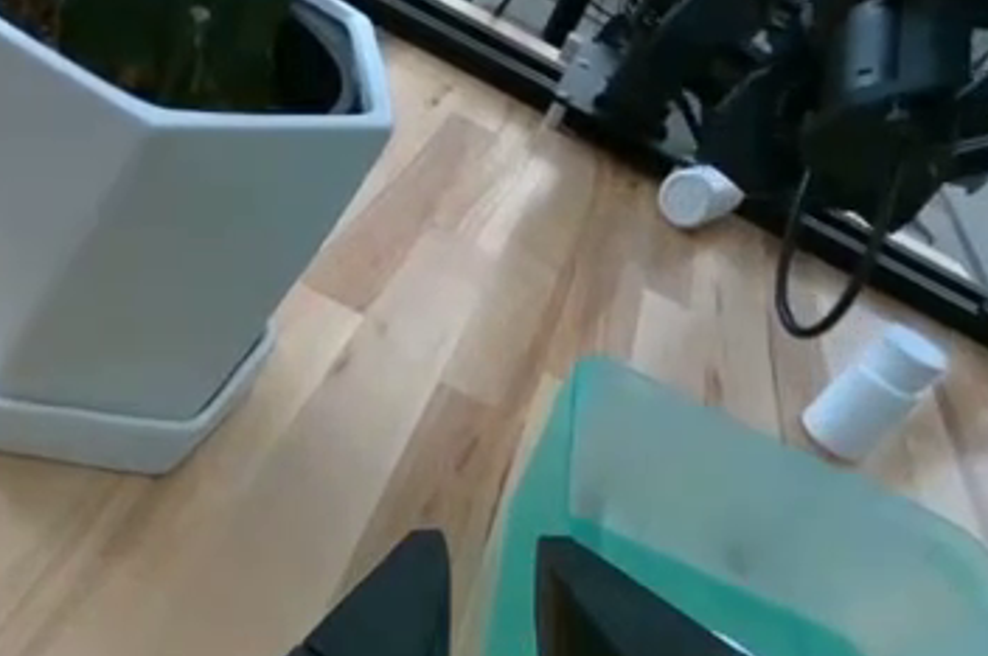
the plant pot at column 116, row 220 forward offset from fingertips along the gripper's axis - 13 cm
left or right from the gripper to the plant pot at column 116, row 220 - Left
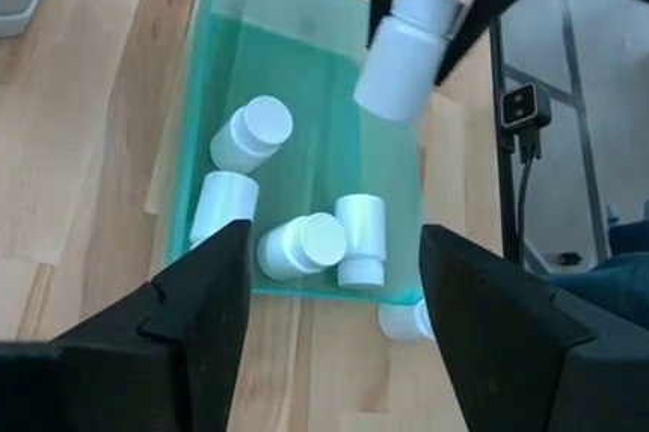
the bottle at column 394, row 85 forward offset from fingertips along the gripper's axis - 16 cm
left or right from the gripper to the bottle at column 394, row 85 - Right
